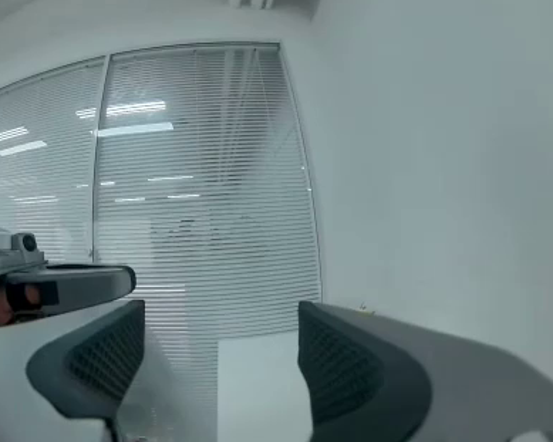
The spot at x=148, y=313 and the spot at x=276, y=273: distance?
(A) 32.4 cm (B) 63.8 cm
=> B
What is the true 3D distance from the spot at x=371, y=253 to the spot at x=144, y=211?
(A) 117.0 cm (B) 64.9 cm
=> A
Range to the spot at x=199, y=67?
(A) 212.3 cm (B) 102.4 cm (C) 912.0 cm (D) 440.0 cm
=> B
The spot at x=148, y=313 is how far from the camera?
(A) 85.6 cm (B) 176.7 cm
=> A
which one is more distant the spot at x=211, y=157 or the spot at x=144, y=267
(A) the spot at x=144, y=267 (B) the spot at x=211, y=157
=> B
